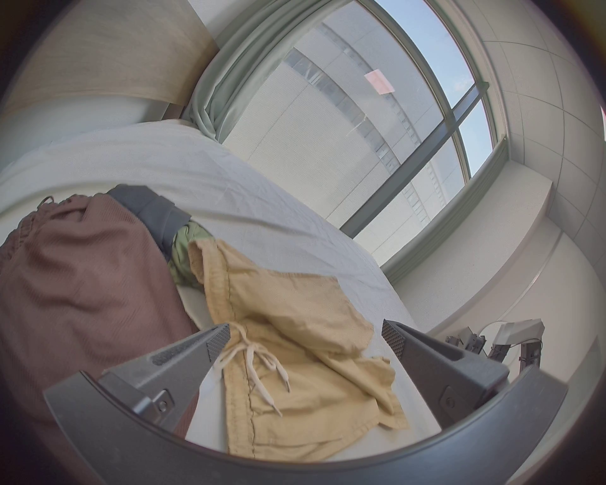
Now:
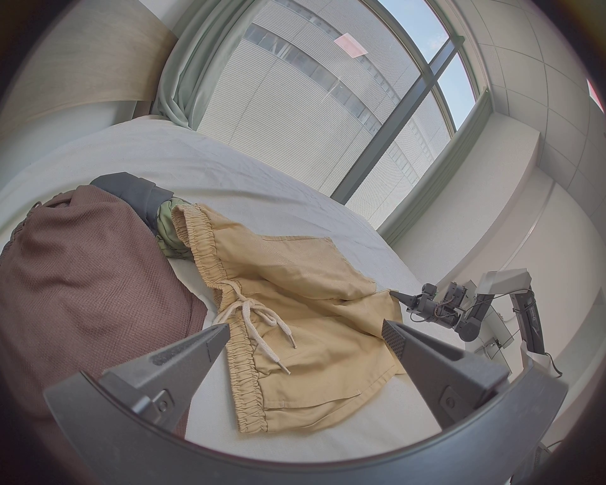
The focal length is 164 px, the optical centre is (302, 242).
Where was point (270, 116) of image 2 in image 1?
[294, 142]
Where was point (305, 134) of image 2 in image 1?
[325, 165]
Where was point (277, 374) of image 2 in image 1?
[270, 415]
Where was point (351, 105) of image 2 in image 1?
[371, 138]
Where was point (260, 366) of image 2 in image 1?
[255, 405]
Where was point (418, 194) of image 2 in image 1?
[426, 236]
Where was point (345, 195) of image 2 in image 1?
[355, 229]
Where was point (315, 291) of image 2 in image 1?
[316, 340]
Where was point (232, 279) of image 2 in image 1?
[239, 321]
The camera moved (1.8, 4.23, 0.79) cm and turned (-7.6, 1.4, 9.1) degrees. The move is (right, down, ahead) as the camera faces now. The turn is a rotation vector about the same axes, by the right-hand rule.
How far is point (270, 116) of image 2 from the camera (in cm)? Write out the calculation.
In image 1: (294, 142)
Lens distortion: too large to triangulate
Depth: about 95.3 cm
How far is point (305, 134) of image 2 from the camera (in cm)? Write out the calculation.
In image 1: (325, 165)
Lens distortion: too large to triangulate
Depth: about 112.6 cm
